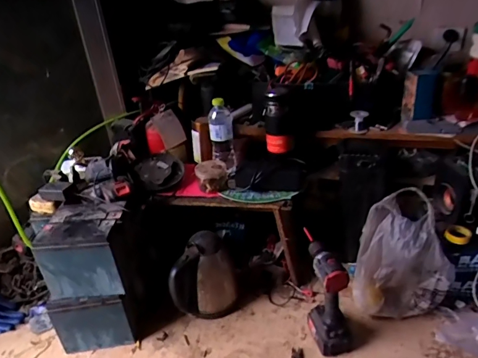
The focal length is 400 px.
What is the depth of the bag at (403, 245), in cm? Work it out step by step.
Endpoints: (404, 188), (403, 317)
Actual span ≈ 32.1 cm
Span in pixels = sqrt((404 - 403)^2 + (317 - 188)^2) = 129 px
Depth = focal length * actual span / span in pixels = 400 * 32.1 / 129 = 99.5 cm
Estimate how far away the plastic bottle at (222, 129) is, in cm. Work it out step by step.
Endpoints: (221, 97), (228, 170)
Actual span ≈ 20.4 cm
Span in pixels = sqrt((228 - 221)^2 + (170 - 97)^2) = 73 px
Depth = focal length * actual span / span in pixels = 400 * 20.4 / 73 = 111.8 cm
